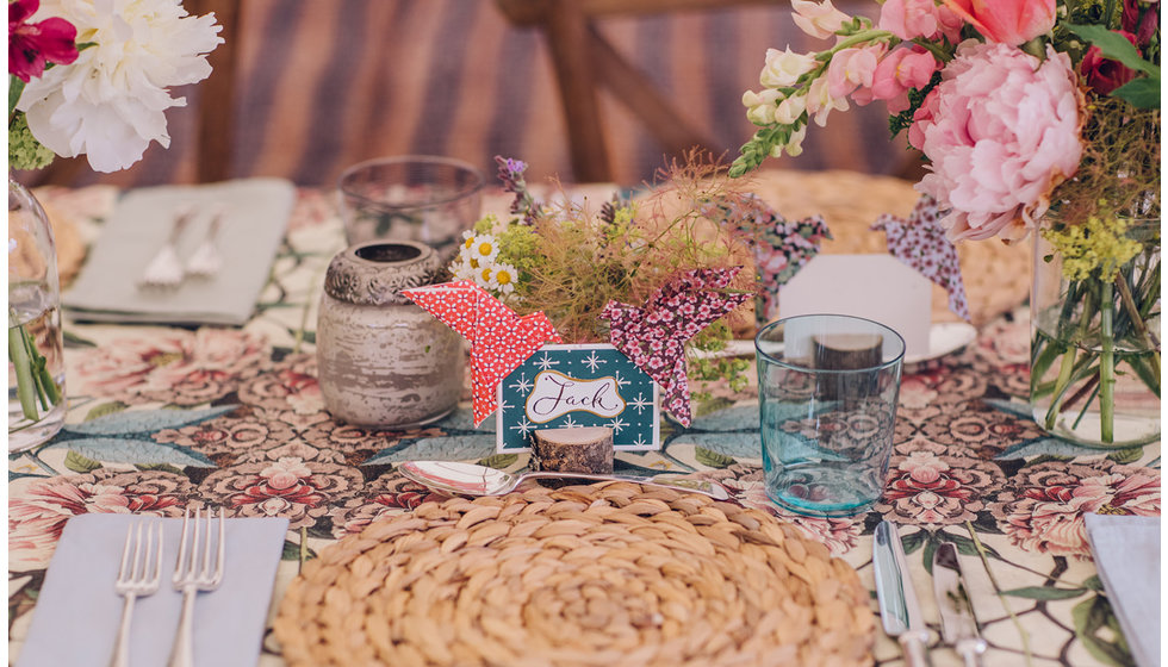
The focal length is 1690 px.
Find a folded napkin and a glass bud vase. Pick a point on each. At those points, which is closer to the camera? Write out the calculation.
Folded napkin: pixel (151, 231), depth: about 140.4 cm
Glass bud vase: pixel (32, 325), depth: about 109.1 cm
Compare the depths: 109.1 < 140.4
Closer to the camera: glass bud vase
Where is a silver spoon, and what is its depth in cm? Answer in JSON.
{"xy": [508, 480], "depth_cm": 104.7}
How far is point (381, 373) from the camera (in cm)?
110.2
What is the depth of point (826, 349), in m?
1.052
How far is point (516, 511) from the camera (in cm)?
101.0
